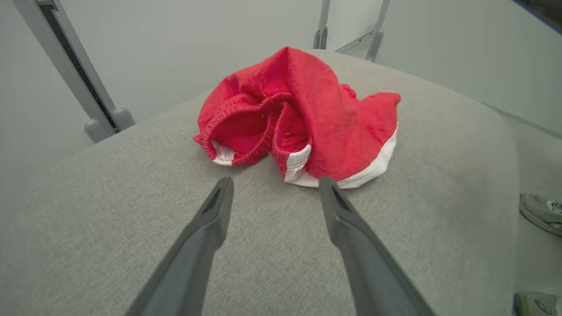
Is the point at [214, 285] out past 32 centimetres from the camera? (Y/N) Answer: N
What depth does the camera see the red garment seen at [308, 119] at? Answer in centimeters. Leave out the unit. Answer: 18.9
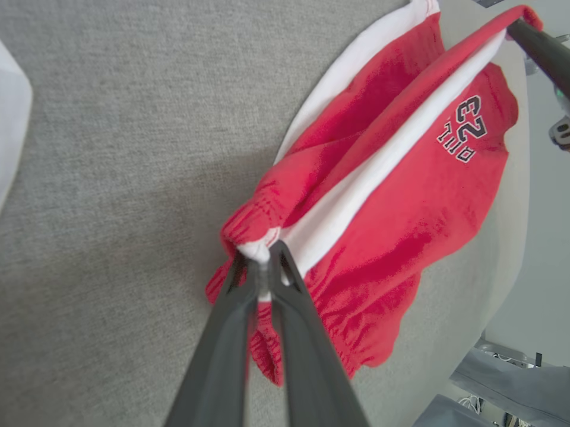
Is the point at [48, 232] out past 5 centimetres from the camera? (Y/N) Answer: Y
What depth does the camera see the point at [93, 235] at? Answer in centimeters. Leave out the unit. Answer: 10.7
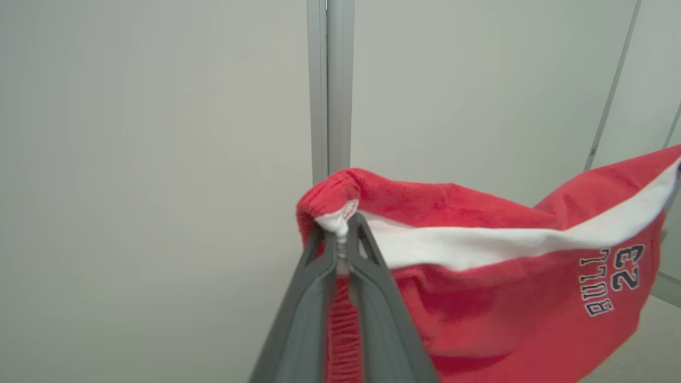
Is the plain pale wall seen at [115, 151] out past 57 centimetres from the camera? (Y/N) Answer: N
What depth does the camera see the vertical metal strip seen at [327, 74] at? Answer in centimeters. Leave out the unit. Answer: 42.8
